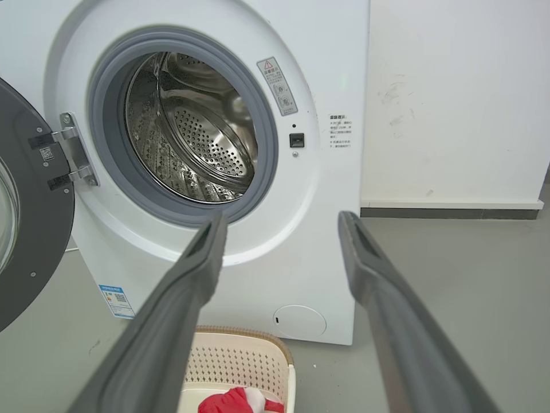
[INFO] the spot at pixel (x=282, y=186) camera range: 48.6 centimetres.
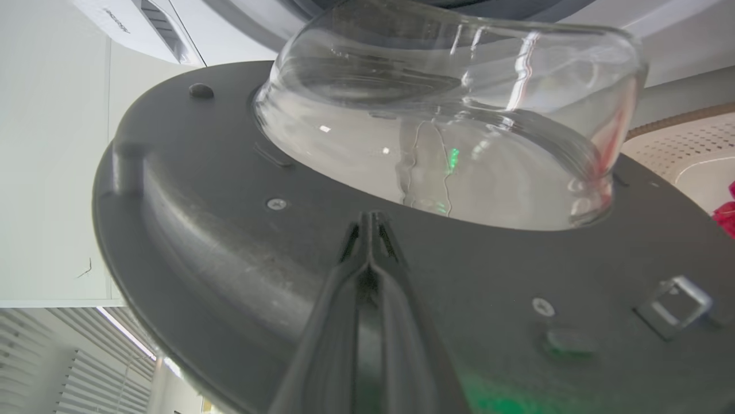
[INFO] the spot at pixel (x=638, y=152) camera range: 42.2 centimetres.
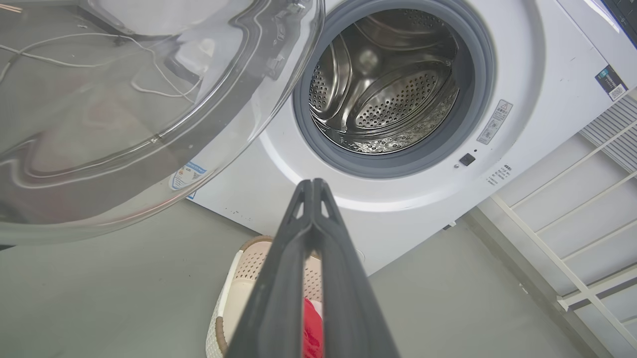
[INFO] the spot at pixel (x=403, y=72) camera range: 76.6 centimetres.
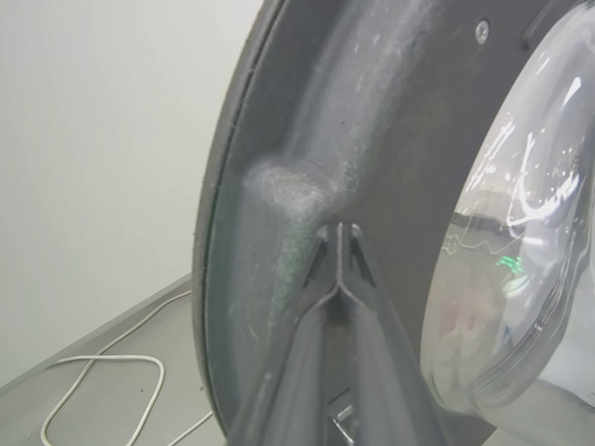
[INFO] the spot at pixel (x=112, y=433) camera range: 68.1 centimetres.
